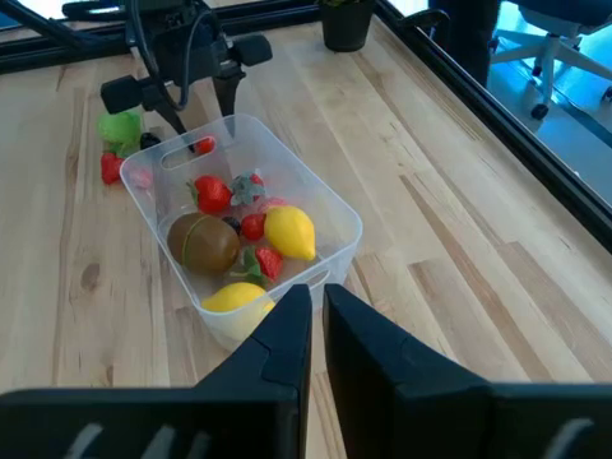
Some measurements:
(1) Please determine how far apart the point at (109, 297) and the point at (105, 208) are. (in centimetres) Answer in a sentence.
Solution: I'd say 11.7 cm.
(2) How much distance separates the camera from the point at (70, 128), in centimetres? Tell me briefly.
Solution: Depth: 53.1 cm.
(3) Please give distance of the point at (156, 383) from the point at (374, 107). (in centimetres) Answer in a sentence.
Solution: It's about 42.3 cm.
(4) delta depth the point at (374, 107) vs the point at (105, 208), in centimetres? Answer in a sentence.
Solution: The point at (374, 107) is farther by 11.8 cm.
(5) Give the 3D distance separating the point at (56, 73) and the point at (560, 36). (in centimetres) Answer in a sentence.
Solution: They're about 215.5 cm apart.
